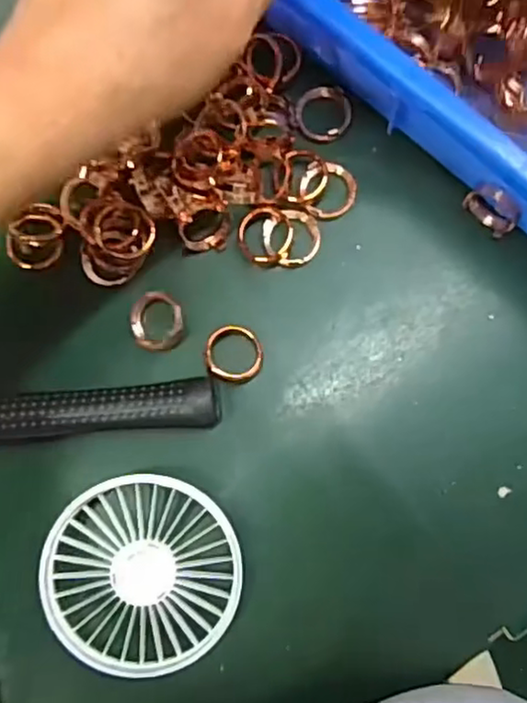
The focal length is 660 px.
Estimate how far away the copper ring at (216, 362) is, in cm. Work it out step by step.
Edges: (233, 324), (233, 385)
True span ≈ 2.9 cm
Apparent span = 385 − 324 = 61 px
Distance = focal length × true span / apparent span = 660 × 2.9 / 61 = 31.4 cm
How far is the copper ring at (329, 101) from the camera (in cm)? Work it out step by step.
Edges: (292, 114), (352, 114)
True span ≈ 3.0 cm
Apparent span = 352 − 292 = 60 px
Distance = focal length × true span / apparent span = 660 × 3.0 / 60 = 33.0 cm
